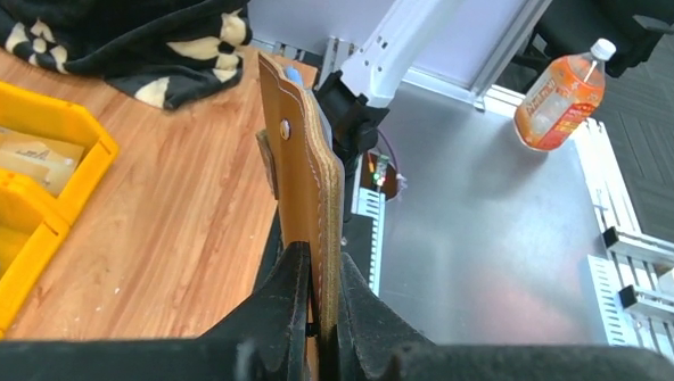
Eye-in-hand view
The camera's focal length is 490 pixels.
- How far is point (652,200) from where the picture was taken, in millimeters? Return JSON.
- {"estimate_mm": 2389}
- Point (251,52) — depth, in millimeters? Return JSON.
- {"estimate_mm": 817}
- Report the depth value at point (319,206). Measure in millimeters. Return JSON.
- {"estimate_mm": 118}
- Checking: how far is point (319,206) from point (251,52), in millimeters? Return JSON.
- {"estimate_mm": 750}
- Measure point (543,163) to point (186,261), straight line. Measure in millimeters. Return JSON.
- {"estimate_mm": 639}
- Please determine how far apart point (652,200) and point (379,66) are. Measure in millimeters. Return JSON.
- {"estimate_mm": 2358}
